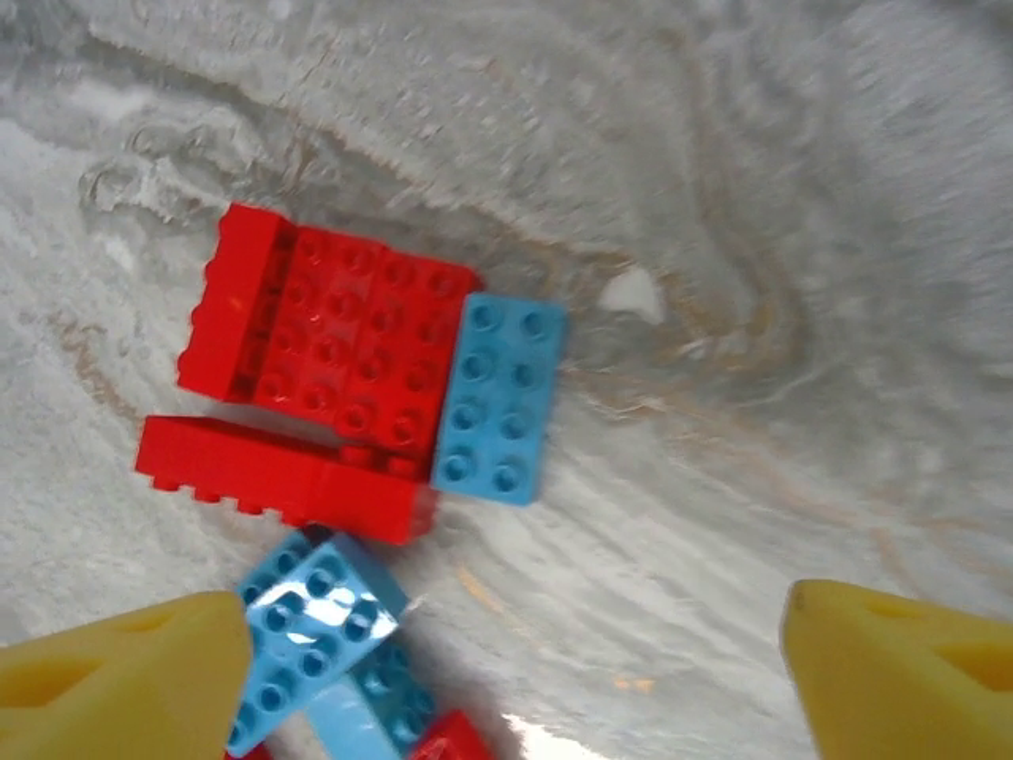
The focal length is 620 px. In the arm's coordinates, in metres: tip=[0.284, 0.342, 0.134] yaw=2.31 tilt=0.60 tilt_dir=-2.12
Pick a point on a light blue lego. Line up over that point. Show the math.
Light blue lego: pixel (374, 713)
Going straight down, the gripper lands at: (579, 531)
Gap right in the picture ≈ -0.059 m
Gap up in the picture ≈ -0.049 m
Picture right, in the arm's axes = (cos(yaw), sin(yaw)) = (cos(2.31), sin(2.31)) = (-0.674, 0.739)
Picture up, in the arm's axes = (-sin(yaw), cos(yaw)) = (-0.739, -0.674)
Move = gap right × picture right + gap up × picture up = -0.059 × (-0.674, 0.739) + (-0.049) × (-0.739, -0.674) = (0.076, -0.011) m
Target = tip + move = (0.284, 0.342) + (0.076, -0.011) = (0.360, 0.331) m
Length of the move = √(0.076² + (-0.011)²) = 0.077 m
Lined up before the move (within 0.02 m)? 0.077 ≥ 0.02, so no
